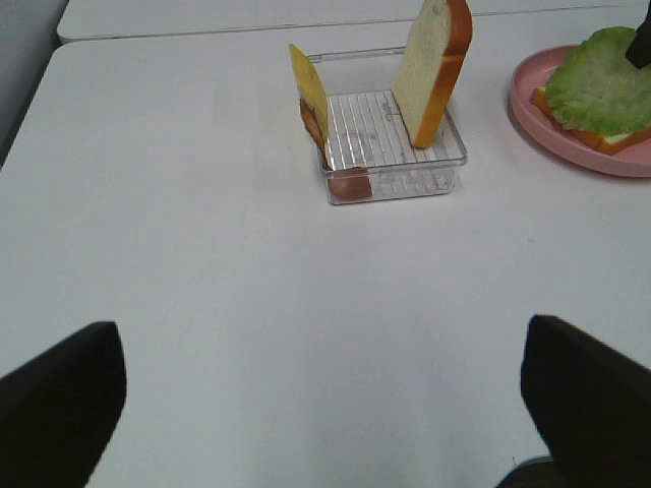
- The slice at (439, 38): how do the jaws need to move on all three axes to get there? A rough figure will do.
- right: 113 mm, up: 66 mm and forward: 391 mm
